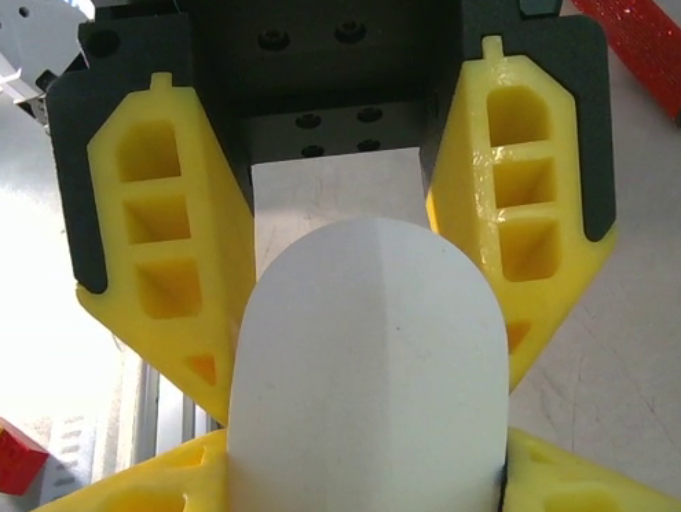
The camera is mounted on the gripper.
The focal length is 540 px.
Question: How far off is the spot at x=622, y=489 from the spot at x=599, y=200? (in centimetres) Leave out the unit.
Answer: 4.7

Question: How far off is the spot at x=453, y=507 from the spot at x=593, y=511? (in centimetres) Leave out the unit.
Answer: 1.7

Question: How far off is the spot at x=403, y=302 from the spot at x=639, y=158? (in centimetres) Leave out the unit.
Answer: 36.0

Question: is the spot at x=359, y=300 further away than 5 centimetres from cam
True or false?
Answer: true

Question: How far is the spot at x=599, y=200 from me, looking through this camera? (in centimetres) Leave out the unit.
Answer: 9.1

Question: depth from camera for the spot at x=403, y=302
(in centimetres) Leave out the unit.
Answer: 7.7

